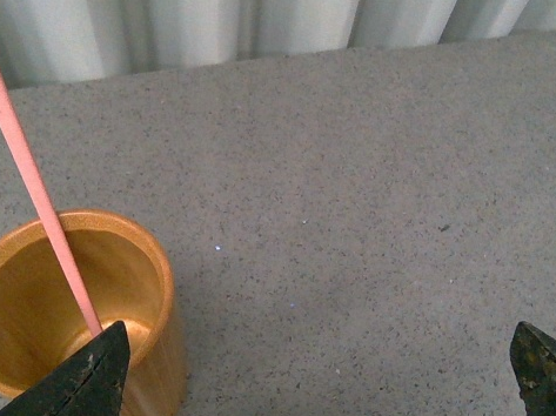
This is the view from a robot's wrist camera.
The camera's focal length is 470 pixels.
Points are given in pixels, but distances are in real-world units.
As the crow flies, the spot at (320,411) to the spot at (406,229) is 16.7 cm.
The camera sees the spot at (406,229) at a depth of 38.7 cm.
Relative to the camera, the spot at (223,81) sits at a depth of 47.1 cm.
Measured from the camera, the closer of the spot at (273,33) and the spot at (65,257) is the spot at (65,257).
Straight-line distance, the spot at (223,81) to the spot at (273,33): 10.2 cm.
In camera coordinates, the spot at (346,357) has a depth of 31.6 cm.
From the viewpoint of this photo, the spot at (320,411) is 29.2 cm away.
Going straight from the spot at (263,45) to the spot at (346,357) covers 37.0 cm.
